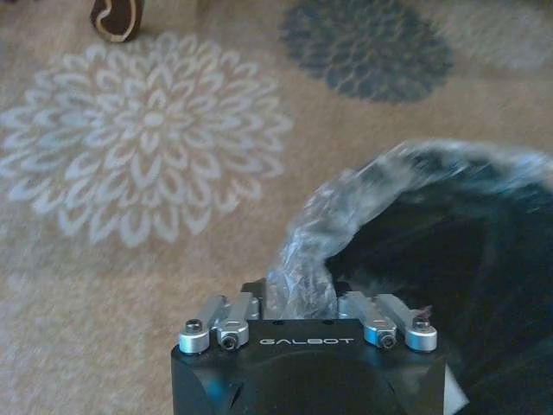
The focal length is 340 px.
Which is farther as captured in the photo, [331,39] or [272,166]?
[331,39]

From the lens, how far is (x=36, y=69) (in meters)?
0.586

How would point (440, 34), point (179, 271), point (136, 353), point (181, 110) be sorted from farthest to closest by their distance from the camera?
point (440, 34), point (181, 110), point (179, 271), point (136, 353)

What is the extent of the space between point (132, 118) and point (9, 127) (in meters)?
0.182

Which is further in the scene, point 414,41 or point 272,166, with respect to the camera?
point 414,41

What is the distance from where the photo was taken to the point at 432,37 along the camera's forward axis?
759 millimetres

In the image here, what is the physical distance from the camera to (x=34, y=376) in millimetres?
373

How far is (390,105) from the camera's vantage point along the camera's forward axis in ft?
2.100

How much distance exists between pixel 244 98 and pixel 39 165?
0.340 meters

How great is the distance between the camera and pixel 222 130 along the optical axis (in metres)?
0.568

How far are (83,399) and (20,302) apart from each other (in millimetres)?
143

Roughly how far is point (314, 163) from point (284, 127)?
0.088 metres

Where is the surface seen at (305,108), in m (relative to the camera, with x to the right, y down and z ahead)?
(0.049, -0.186, 0.611)

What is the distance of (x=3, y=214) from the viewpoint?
456mm

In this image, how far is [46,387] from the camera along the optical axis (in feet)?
1.213

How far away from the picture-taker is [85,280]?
0.428 meters

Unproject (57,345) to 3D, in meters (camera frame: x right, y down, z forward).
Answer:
(-0.255, 0.154, 0.390)

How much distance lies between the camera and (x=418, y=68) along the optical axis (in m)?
0.701

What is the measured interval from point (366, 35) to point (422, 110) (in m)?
0.225

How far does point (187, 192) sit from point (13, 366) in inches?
11.27

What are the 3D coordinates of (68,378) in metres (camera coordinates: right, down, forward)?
(-0.233, 0.185, 0.376)

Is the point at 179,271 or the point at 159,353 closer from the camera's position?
the point at 159,353

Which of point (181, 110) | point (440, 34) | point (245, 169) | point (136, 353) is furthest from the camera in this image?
point (440, 34)
